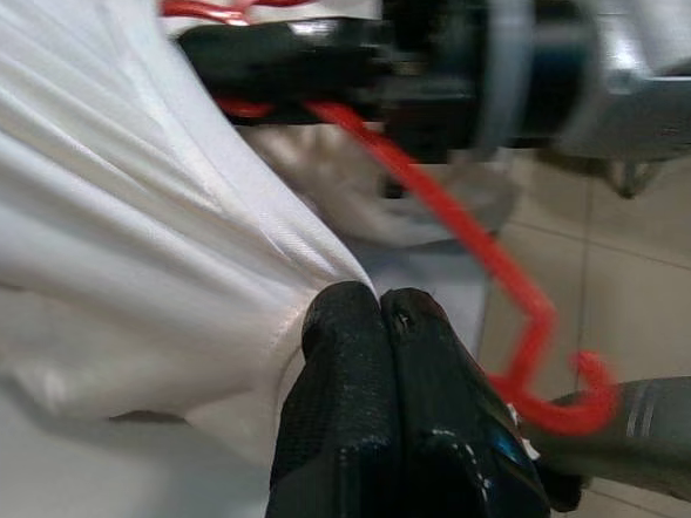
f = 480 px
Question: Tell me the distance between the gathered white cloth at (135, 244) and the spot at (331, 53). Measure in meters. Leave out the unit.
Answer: 0.081

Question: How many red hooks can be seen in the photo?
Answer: There is one red hook.

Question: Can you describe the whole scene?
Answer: In the foreground, two black gripper fingers pinch the edge of a white piece of fabric, pulling it into folds. Another black and silver robotic gripper at the top holds a red hanger with a curved hook. A light-colored surface lies beneath the cloth, and a beige tiled floor is visible on the right.

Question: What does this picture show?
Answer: A black robotic gripper pinches the edge of a white cloth, while another gripper holds a red hanger nearby.

